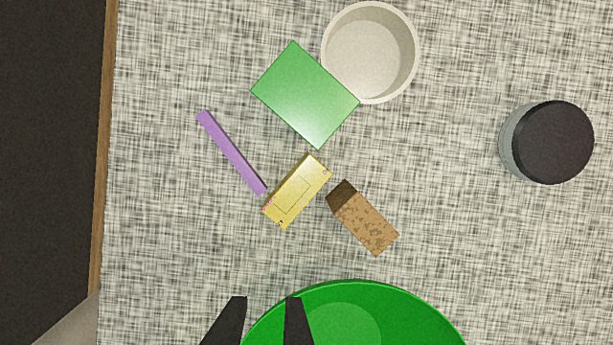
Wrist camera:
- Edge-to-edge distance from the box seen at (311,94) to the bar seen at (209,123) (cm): 5 centimeters
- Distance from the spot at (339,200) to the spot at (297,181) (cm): 4 centimeters
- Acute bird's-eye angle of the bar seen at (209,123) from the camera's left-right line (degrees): 53°
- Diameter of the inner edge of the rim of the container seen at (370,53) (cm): 8 centimeters
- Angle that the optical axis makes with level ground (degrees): 83°
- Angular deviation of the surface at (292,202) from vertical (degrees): 90°
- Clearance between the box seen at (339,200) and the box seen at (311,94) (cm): 5 centimeters
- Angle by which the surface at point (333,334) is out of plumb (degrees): 90°
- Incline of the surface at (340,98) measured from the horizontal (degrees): 0°
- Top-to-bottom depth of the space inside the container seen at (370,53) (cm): 4 centimeters
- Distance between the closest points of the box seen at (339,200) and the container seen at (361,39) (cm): 8 centimeters
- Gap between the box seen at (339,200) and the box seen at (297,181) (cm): 2 centimeters
